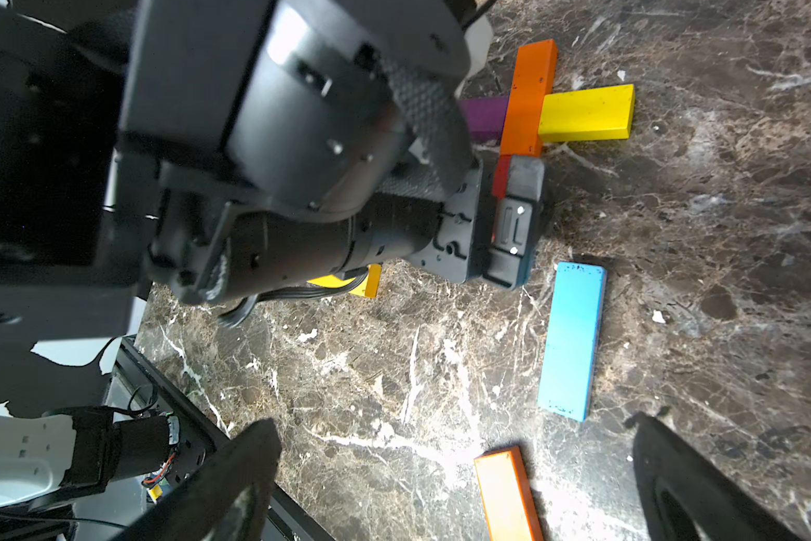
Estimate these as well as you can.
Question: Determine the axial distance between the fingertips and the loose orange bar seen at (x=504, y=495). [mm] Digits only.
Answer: 66

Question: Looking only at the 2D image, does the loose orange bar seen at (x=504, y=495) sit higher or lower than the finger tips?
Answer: lower

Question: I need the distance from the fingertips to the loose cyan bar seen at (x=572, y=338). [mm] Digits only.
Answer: 143

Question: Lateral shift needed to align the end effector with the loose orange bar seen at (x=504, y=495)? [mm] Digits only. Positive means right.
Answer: 34

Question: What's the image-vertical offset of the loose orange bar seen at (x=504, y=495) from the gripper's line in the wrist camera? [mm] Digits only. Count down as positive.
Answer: 144

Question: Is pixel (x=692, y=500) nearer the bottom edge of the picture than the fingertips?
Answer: yes

